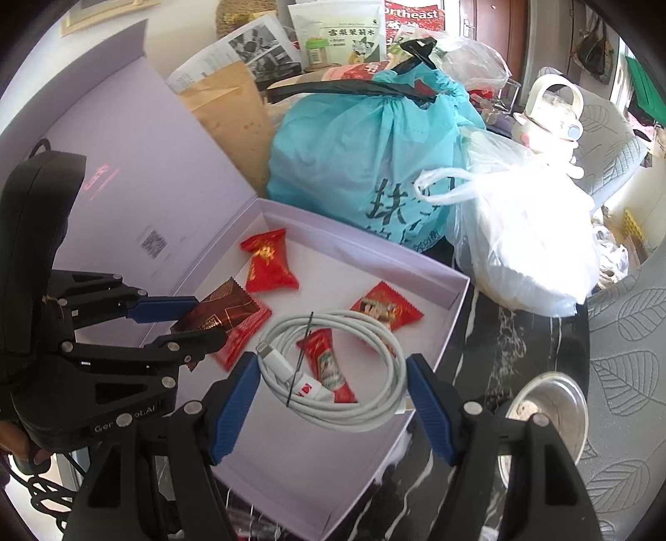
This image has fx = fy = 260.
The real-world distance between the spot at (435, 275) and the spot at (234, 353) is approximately one hundred ninety-one millimetres.
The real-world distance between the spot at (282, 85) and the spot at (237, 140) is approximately one hundred twenty-nine millimetres.
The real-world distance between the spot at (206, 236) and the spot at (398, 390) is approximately two hundred eleven millimetres.
